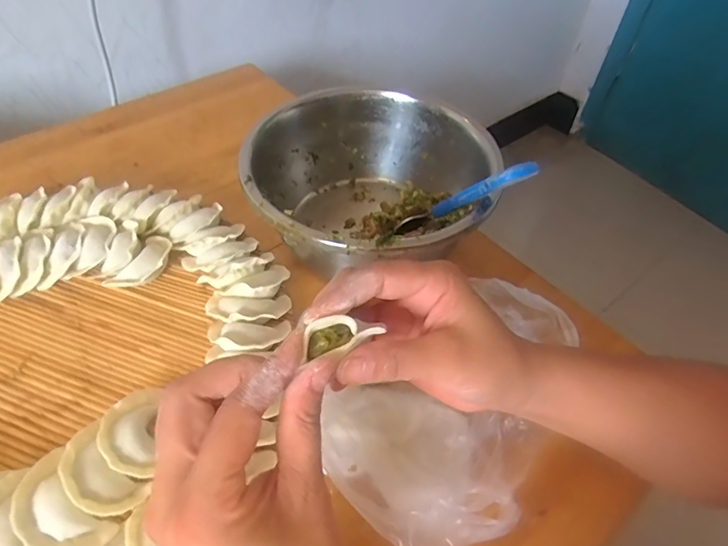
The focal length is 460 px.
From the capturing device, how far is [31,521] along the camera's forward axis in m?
0.259

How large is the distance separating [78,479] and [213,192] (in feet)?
1.001

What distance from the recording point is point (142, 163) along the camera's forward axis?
52.1 cm

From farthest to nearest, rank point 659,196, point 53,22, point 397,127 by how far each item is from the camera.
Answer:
point 659,196, point 53,22, point 397,127

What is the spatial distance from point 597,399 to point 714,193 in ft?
4.907

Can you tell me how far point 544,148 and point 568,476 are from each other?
55.28 inches

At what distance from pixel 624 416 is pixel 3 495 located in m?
0.361

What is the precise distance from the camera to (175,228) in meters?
0.415

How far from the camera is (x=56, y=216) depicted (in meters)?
0.417

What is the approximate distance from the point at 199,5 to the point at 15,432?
63.1 cm

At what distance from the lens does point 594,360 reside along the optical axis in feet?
0.867

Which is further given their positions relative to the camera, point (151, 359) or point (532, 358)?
point (151, 359)

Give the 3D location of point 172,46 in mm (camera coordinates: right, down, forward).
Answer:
(-289, -341, 692)

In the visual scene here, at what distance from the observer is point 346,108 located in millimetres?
461

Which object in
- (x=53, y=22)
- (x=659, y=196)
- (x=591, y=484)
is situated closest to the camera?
(x=591, y=484)

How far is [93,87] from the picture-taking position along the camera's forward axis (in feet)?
2.128

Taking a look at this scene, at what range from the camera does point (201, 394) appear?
0.610ft

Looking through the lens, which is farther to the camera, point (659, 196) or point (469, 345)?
point (659, 196)

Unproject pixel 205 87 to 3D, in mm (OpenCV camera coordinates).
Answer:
(-224, -262, 648)

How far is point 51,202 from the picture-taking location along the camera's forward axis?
424 mm

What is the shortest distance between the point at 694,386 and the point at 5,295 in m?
0.504

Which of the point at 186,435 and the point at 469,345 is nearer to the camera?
the point at 186,435

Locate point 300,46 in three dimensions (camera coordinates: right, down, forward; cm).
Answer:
(-11.2, -40.1, 81.6)
